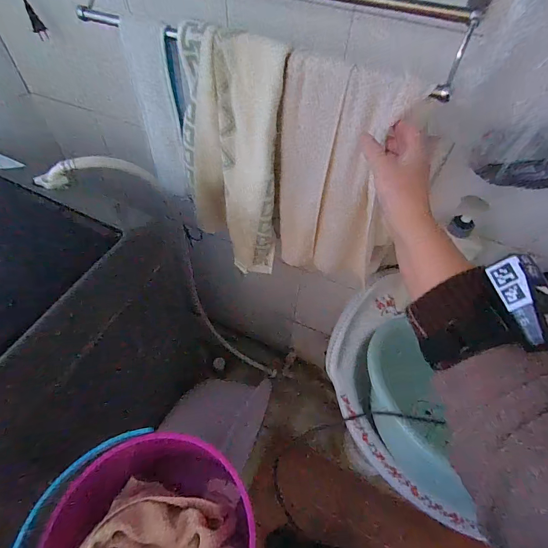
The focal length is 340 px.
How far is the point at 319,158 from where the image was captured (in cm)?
49.7

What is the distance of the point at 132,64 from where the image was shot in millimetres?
520

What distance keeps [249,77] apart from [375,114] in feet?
0.557

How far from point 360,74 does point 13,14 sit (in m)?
0.848

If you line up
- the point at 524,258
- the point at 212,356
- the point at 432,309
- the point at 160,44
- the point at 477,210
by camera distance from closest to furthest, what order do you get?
1. the point at 524,258
2. the point at 432,309
3. the point at 160,44
4. the point at 477,210
5. the point at 212,356

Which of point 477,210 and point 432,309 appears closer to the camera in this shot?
point 432,309

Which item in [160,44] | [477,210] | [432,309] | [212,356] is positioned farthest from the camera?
[212,356]

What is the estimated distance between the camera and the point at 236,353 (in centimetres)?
129.6

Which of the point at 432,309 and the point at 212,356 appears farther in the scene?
the point at 212,356

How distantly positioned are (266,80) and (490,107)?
28.3 cm

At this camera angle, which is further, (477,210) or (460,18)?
(477,210)

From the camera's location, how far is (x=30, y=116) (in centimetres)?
87.0

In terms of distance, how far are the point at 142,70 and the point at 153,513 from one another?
2.171ft

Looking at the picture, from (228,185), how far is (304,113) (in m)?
0.198

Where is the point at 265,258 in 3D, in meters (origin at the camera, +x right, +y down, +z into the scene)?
(-0.018, -0.032, 0.693)

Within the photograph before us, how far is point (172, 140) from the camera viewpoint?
0.601 m

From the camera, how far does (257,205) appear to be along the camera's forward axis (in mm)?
566

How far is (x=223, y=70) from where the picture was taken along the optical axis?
452 millimetres

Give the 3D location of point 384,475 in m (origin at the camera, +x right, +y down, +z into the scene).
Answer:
(0.174, 0.315, 0.525)

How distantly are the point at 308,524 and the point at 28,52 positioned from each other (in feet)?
4.985

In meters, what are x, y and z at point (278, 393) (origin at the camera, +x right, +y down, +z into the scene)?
(0.018, 0.458, 1.290)

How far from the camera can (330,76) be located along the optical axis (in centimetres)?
41.5

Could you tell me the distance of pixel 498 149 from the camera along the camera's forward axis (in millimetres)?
425
